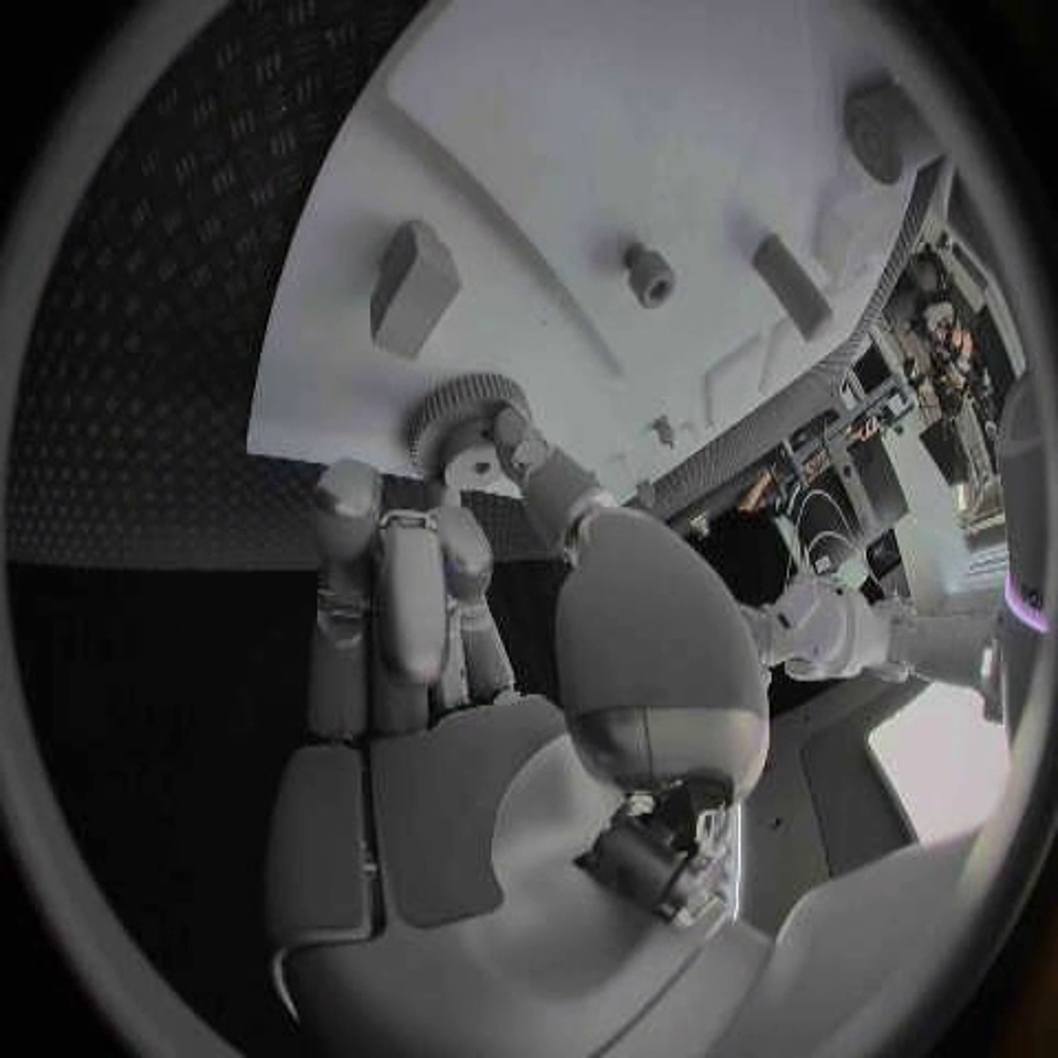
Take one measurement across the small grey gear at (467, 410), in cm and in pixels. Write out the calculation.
Real size ≈ 4.8 cm
Edges: (410, 450), (511, 382)
Apparent size = sqrt((511 - 410)^2 + (450 - 382)^2) = 122 px
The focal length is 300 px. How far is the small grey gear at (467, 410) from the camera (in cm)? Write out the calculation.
Distance = focal length * real size / apparent size = 300 * 4.8 / 122 = 11.8 cm
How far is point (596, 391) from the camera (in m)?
0.156
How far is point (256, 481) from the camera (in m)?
0.109
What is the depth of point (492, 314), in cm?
9.4
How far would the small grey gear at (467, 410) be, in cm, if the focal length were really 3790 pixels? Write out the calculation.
Distance = focal length * real size / apparent size = 3790 * 4.8 / 122 = 149.1 cm
